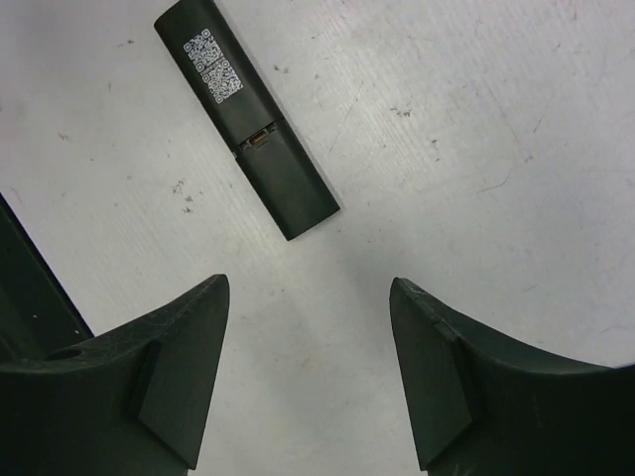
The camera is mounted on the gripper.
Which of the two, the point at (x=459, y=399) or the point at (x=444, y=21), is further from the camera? The point at (x=444, y=21) sits farther back.
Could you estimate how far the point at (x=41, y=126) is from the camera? Roughly 0.265 m.
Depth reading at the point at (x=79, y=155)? 0.265 m or so.
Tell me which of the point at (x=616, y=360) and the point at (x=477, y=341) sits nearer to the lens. The point at (x=477, y=341) is the nearer one.
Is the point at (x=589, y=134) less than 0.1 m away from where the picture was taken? no
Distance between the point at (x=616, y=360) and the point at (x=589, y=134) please Around 0.141 m, point to point.
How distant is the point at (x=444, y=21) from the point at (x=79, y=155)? The distance is about 0.250 m.
